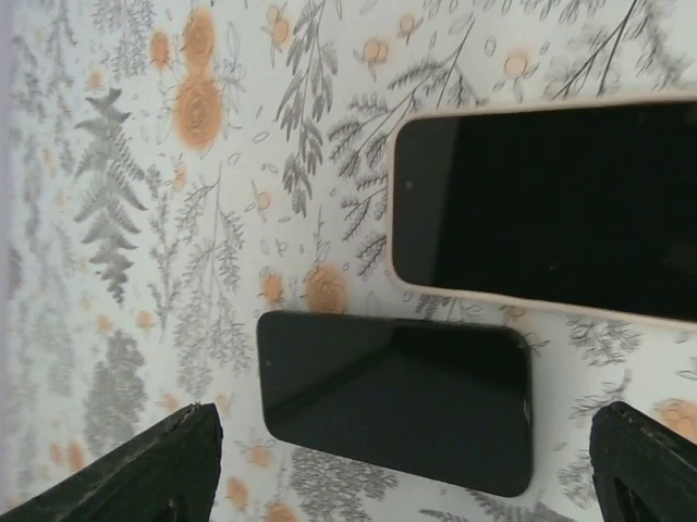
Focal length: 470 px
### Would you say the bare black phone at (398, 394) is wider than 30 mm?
Yes.

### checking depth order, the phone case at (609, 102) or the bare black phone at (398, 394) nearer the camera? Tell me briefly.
the phone case

